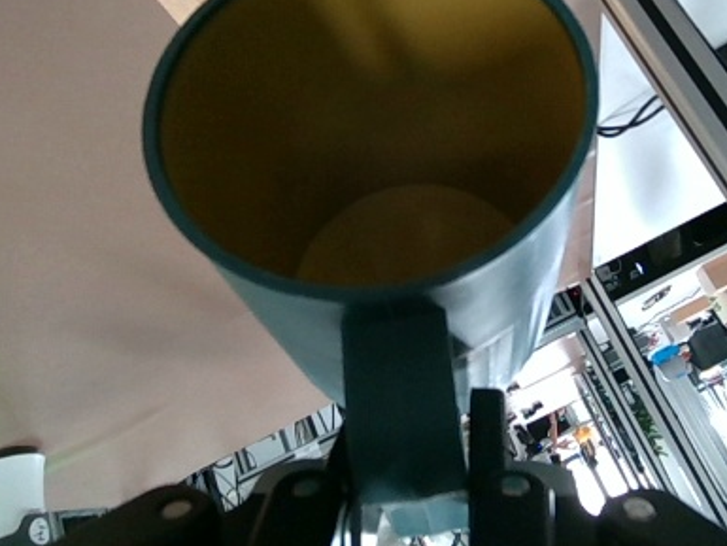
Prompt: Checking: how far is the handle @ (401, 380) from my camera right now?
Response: 11.2 cm

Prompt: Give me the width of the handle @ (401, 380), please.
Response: 1.8 cm

